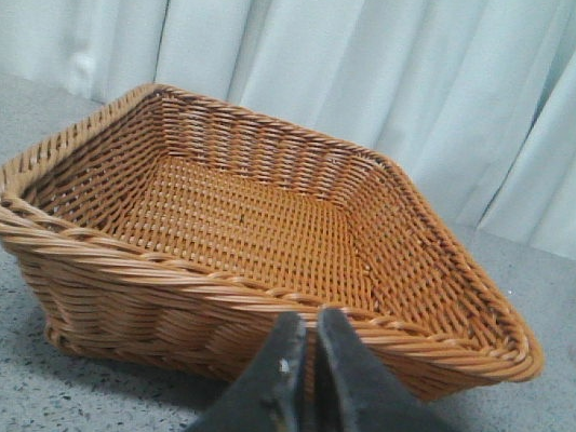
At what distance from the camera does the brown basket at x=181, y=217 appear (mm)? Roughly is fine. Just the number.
358
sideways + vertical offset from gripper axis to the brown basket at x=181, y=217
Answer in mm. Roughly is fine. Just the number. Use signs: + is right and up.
[-83, -51]
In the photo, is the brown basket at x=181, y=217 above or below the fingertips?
above
